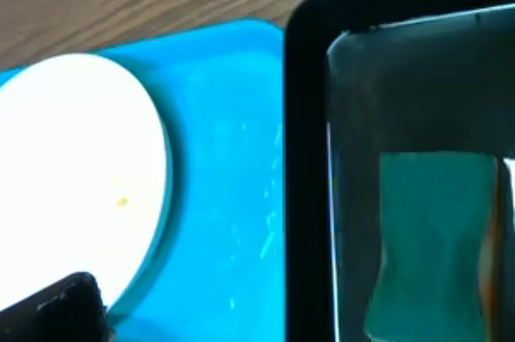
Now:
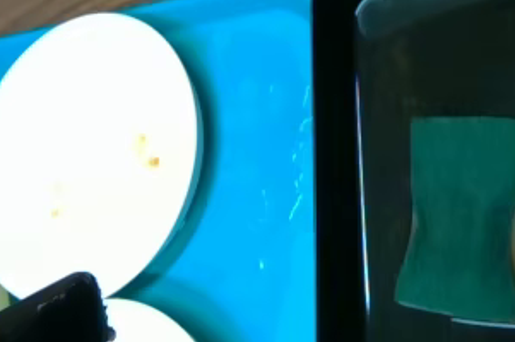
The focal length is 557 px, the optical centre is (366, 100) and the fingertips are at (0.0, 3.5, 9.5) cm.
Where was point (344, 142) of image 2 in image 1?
[315, 178]
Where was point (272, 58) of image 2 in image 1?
[245, 98]
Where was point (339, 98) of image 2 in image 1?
[311, 135]
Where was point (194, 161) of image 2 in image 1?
[162, 200]
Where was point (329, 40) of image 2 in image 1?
[301, 79]
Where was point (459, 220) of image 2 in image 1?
[426, 255]
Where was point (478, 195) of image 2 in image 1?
[445, 230]
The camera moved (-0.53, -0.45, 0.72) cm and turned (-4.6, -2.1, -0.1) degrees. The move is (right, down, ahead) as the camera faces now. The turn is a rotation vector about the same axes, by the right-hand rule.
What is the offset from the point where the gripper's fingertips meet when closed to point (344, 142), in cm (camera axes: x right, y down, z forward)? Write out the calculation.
In image 1: (315, 178)
Lens distortion: small
With the camera's turn undone = (315, 178) rotated by (4.6, 2.1, 0.1) degrees = (336, 133)
Disparity in y = 133 − 142 = -9 px, too small to triangulate
Estimated depth ≈ 29.8 cm
Right of the camera = (x − centre x) × depth / focal length = (344 − 366) × 29.8 / 557 = -1.2 cm
Down from the camera = (y − centre y) × depth / focal length = (142 − 100) × 29.8 / 557 = 2.2 cm
From the fingertips = (right, down, depth) − fingertips = (-1.2, 2.2, 29.8) − (0.0, 3.5, 9.5) = (-1.2, -1.3, 20.3) cm
Between the fingers? no
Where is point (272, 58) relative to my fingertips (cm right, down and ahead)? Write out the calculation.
In image 1: (245, 98)
Lens distortion: small
With the camera's turn undone = (245, 98) rotated by (4.6, 2.1, 0.1) degrees = (266, 53)
Disparity in x = 266 − 272 = -6 px, too small to triangulate
Estimated depth ≈ 34.0 cm
Right of the camera = (x − centre x) × depth / focal length = (272 − 366) × 34.0 / 557 = -5.7 cm
Down from the camera = (y − centre y) × depth / focal length = (58 − 100) × 34.0 / 557 = -2.6 cm
From the fingertips = (right, down, depth) − fingertips = (-5.7, -2.6, 34.0) − (0.0, 3.5, 9.5) = (-5.7, -6.1, 24.5) cm
Between the fingers? no
